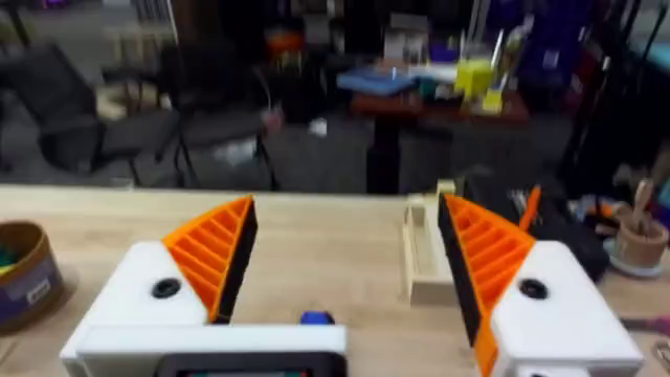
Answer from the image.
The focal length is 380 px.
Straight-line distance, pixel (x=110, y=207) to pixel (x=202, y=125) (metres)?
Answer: approx. 1.58 m
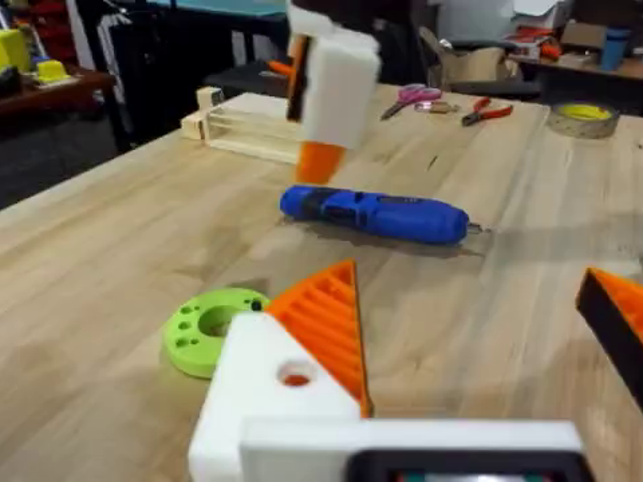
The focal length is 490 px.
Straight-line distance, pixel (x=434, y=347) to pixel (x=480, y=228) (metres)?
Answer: approx. 0.20 m
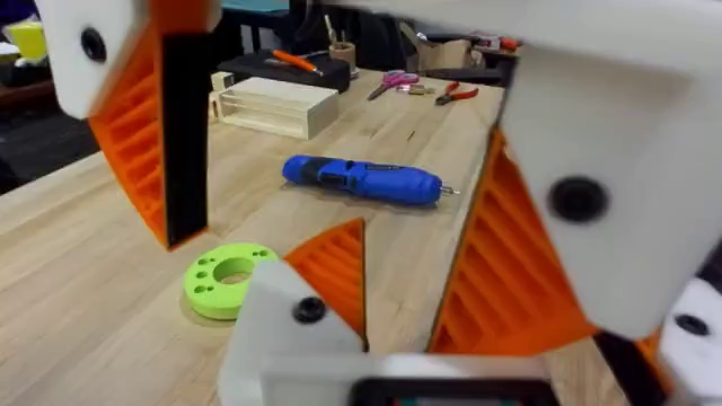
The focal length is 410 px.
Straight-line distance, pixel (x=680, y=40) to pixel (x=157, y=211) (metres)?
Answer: approx. 0.17 m
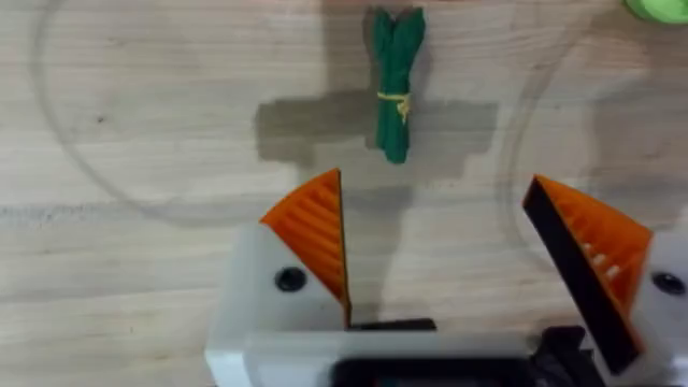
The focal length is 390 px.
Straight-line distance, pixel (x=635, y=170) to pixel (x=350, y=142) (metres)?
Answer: approx. 0.25 m
